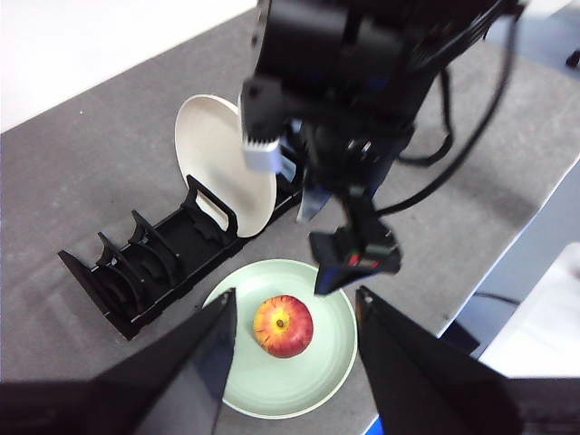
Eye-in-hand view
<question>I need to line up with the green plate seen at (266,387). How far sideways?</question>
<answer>Left 3.5cm</answer>
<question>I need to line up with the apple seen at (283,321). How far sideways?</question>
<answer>Left 1.6cm</answer>
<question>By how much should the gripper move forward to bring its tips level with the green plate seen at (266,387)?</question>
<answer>Approximately 26.4cm</answer>
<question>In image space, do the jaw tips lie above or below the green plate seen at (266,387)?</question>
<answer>Above</answer>
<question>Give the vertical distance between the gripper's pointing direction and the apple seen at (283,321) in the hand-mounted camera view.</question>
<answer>Down 20.0cm</answer>
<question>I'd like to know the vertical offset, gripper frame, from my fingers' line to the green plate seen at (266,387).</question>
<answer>Down 27.9cm</answer>
